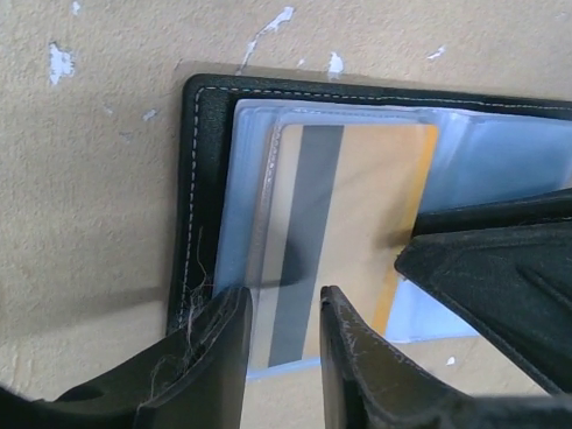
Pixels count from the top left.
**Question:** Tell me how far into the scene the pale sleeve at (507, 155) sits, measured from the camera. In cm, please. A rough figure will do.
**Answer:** 17 centimeters.

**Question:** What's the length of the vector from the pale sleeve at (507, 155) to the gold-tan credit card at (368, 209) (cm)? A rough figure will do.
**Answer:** 6 centimeters.

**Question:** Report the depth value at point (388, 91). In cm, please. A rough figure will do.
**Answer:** 15 centimeters.

